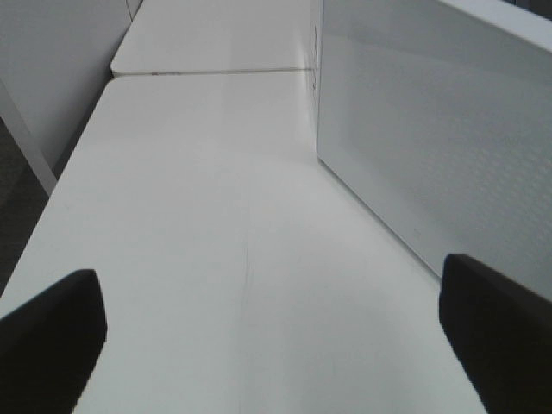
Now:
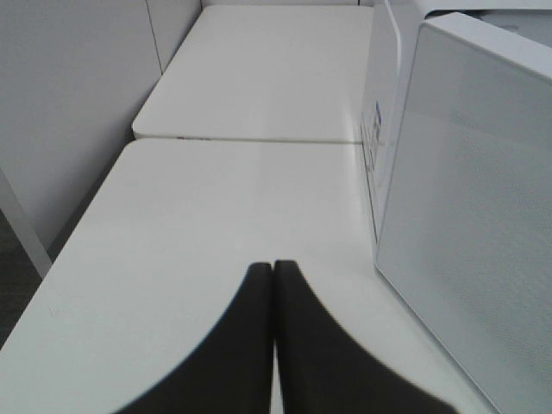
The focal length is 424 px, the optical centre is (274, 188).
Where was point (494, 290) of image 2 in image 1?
[388, 147]
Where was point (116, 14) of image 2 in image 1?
out of view
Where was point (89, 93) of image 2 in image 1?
[71, 36]
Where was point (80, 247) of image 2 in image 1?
[82, 162]
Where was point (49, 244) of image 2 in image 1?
[53, 165]
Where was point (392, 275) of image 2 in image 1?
[329, 160]
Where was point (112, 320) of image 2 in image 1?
[117, 208]
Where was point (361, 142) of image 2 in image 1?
[310, 68]
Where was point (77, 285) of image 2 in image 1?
[84, 187]
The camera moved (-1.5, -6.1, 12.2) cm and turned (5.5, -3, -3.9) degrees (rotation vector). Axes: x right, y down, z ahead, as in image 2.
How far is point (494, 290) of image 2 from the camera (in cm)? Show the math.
Same point in image 1: (388, 147)
Lens distortion: small
Corrected for the turn = (388, 147) rotated by (-5.5, 3, 3.9) degrees = (413, 196)
Shift in y = 196 − 290 = -94 px
Pixels from centre = 196 − 188 = 8 px
Depth = (focal length × move down − pixels from centre × move ahead) / shift = (424 × (-6.1) − 8 × 12.2) / (-94) = (-2586.4 − 97.6) / (-94) = -2684 / (-94) = 28.6 cm
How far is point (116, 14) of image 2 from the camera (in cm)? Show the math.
Same point in image 1: out of view, so can't triangulate
Depth ≈ 62.4 cm
